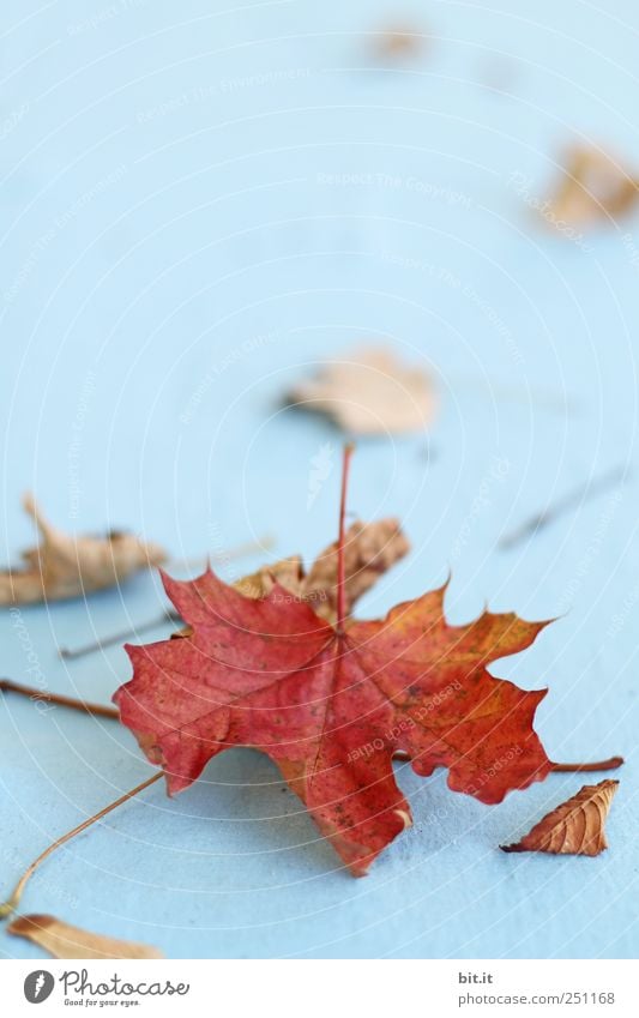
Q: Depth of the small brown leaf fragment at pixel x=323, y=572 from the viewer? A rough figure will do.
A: 0.45 m, roughly.
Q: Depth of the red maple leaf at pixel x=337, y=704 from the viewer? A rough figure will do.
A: 0.40 m, roughly.
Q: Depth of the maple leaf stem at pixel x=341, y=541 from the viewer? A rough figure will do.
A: 0.41 m, roughly.
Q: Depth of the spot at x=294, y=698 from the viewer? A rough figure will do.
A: 0.40 m, roughly.
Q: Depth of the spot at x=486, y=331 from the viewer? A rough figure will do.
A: 0.63 m, roughly.
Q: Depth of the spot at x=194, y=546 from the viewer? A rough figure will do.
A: 0.51 m, roughly.
